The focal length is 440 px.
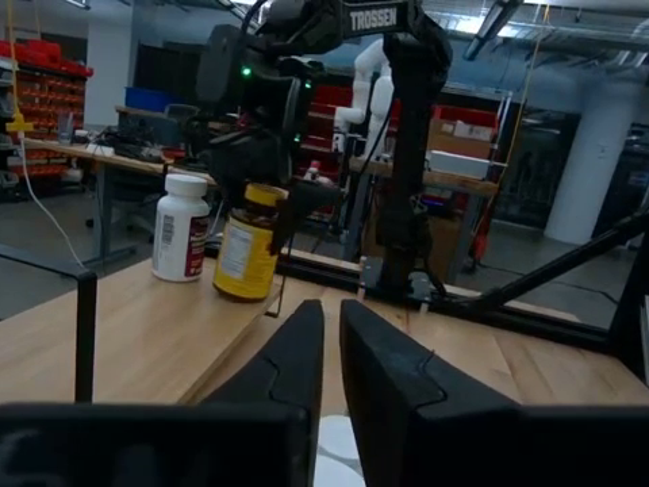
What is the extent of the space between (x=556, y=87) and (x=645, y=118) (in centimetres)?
89.6

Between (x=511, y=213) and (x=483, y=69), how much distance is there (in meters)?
1.508

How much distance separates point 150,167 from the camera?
2.411 m

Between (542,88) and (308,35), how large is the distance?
4.880 meters

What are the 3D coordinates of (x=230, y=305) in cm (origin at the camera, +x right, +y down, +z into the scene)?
(-11.2, 7.3, 51.3)

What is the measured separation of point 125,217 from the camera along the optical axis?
3.360 metres

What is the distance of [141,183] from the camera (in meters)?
2.813

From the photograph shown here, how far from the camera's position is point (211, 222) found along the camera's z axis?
62.7cm

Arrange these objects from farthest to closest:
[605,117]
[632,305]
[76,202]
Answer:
[605,117]
[76,202]
[632,305]

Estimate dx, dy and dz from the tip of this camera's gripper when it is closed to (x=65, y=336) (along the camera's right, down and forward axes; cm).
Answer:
(-23.7, 6.3, 26.8)

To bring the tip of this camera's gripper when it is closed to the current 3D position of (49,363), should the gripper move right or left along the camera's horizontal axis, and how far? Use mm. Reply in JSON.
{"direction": "left", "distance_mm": 226}

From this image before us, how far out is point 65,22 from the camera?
438.3cm

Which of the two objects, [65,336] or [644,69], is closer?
[65,336]

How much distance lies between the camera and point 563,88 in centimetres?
455.1

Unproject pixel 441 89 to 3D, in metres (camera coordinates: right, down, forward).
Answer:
(0.173, -0.229, 0.667)

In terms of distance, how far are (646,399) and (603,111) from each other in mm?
4831

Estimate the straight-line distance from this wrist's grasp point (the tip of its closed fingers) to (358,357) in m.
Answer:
0.023

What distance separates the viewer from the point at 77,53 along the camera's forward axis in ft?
14.831

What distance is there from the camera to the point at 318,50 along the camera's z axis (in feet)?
1.510

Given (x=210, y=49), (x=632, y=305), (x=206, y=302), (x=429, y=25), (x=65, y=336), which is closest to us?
(x=65, y=336)

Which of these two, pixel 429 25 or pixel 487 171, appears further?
pixel 487 171

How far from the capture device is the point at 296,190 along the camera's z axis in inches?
18.51

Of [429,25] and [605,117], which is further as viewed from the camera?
[605,117]

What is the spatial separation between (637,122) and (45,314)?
5451 mm

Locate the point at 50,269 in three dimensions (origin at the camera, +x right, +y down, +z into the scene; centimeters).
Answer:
(-12.3, 1.2, 18.9)

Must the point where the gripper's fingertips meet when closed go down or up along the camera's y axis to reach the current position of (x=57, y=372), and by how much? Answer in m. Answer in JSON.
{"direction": "down", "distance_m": 0.081}

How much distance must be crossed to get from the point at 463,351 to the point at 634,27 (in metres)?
4.748
